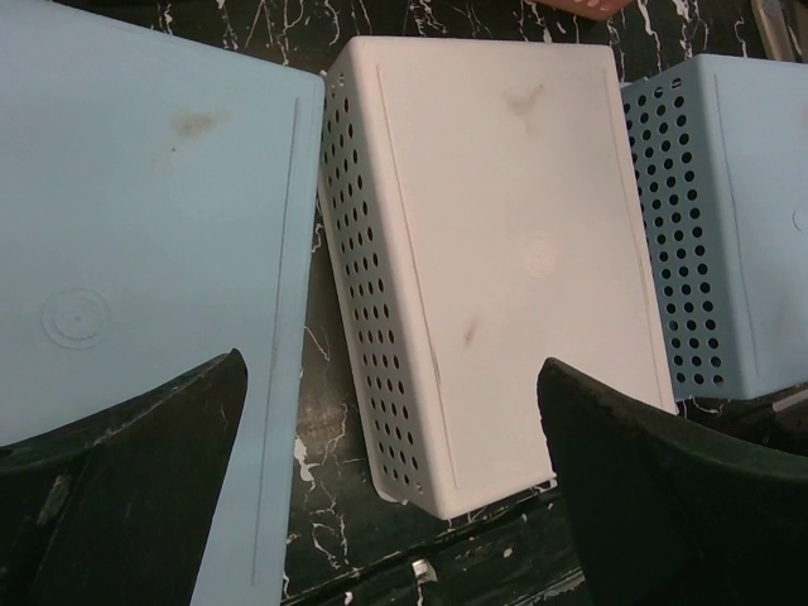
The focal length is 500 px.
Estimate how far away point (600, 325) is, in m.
0.31
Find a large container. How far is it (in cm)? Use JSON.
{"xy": [481, 205], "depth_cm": 28.3}
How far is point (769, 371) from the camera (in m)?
0.38
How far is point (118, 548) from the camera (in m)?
0.08
